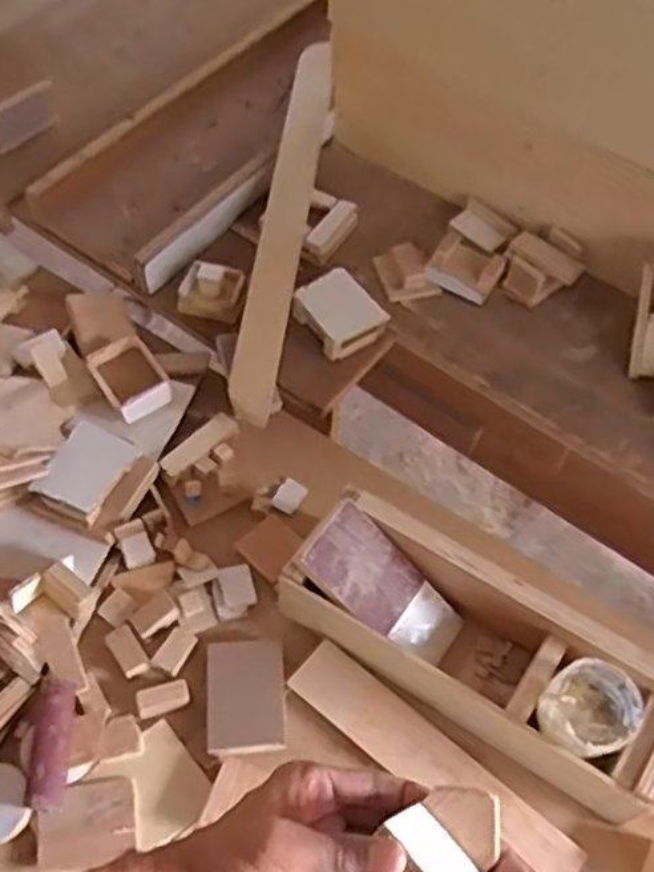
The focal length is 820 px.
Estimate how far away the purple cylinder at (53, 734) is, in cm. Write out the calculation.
Edges: (57, 678), (42, 811)
Real span ≈ 10.4 cm
Span in the image = √((57 - 42)² + (811 - 678)²) = 134 px
Depth = focal length × real span / span in the image = 820 × 10.4 / 134 = 63.6 cm
